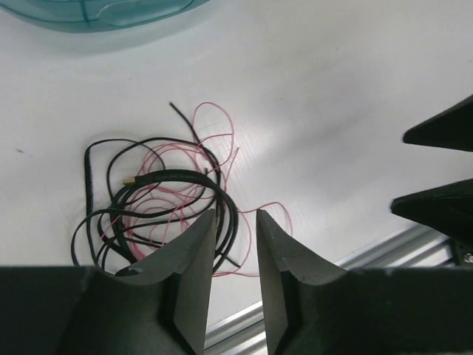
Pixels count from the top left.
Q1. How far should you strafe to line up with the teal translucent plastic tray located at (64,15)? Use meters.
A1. left 0.135 m

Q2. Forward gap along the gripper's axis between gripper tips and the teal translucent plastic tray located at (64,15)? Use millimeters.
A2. 162 mm

